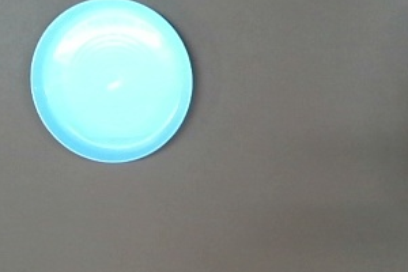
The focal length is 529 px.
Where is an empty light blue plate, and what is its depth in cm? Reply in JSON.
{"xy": [111, 81], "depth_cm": 61.1}
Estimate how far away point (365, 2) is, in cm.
59.3
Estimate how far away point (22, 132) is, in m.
0.63
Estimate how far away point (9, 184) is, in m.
0.64
